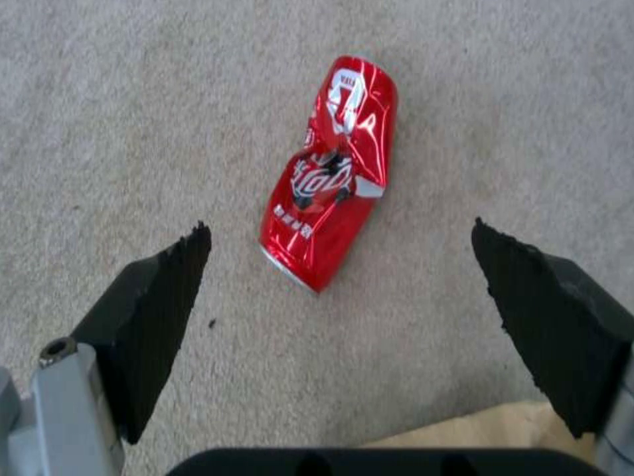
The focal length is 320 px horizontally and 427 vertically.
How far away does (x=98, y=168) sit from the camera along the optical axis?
28.8 cm

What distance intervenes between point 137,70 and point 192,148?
9.6 cm

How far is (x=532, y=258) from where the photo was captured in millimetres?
95

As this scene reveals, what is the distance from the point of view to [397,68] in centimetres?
27.2

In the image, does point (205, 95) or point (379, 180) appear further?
point (205, 95)

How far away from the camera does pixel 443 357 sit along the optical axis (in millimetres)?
213

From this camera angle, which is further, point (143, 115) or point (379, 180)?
point (143, 115)

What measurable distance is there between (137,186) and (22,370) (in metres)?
0.135

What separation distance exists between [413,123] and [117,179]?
255 millimetres

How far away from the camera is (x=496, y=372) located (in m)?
0.207

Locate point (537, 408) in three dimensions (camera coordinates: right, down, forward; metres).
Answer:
(0.134, 0.078, 0.195)

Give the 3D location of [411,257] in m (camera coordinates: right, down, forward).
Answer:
(0.068, 0.010, 0.233)

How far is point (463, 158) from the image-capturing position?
24.7 centimetres

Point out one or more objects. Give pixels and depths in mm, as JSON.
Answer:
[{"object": "floor", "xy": [131, 98], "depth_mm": 303}, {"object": "crushed red can", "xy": [330, 174], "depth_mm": 216}]

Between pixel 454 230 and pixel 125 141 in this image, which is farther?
pixel 125 141

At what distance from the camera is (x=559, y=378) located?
8.5 centimetres

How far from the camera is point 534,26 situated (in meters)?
0.262

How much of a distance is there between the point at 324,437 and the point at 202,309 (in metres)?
0.112
